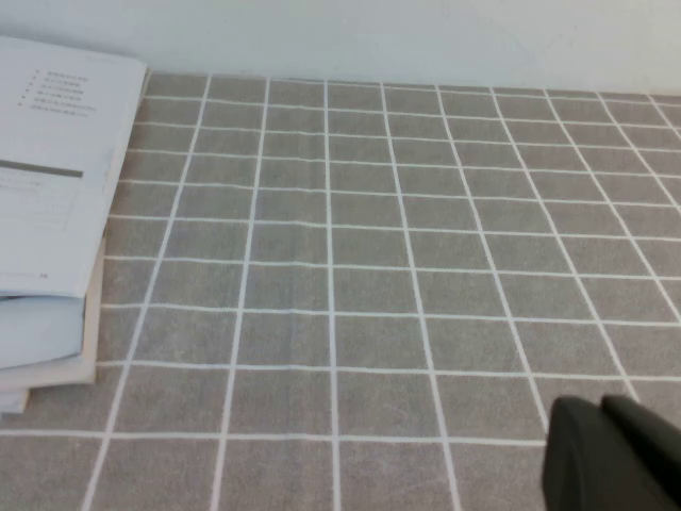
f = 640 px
Need depth of the spot at pixel x=173, y=442 from the camera. Use inches. Reply in plain English. Somewhere near 11.0 inches.
Estimate how far from the lens the spot at pixel x=208, y=174 is. Use inches. Reply in plain English. 17.3 inches, roughly.
Between the spot at pixel x=621, y=93 and the spot at pixel x=351, y=422, what's closest to the camera? Reply in plain English. Looks like the spot at pixel x=351, y=422.
Which has the larger distance to the camera, the spot at pixel x=495, y=382 or the spot at pixel x=419, y=101? Reply in plain English. The spot at pixel x=419, y=101 is more distant.
